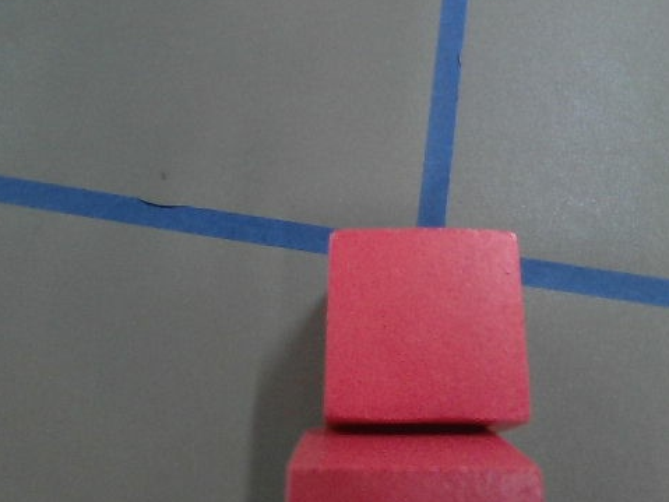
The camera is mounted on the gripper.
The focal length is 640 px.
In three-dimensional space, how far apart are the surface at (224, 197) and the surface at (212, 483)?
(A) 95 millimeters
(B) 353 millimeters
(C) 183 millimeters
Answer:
(A) 95 millimeters
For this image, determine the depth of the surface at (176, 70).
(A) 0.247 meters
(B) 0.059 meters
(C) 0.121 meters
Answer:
(A) 0.247 meters
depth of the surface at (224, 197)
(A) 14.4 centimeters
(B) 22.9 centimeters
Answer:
(B) 22.9 centimeters
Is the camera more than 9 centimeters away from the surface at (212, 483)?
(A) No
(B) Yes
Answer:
(B) Yes
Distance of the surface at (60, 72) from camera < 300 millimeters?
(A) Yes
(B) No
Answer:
(A) Yes
